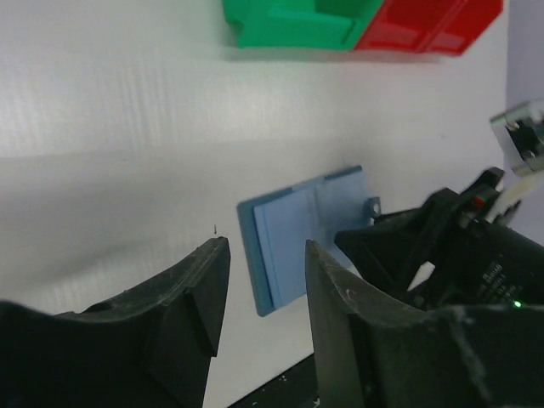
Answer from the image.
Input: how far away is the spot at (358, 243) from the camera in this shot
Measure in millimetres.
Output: 290 mm
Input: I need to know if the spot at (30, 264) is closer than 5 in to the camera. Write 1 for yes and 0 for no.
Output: 0
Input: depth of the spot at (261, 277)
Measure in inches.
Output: 11.2 in
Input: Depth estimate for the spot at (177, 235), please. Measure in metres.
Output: 0.234 m
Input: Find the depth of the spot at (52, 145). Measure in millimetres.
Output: 183 mm
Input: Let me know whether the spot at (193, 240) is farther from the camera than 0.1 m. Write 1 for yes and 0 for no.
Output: 1
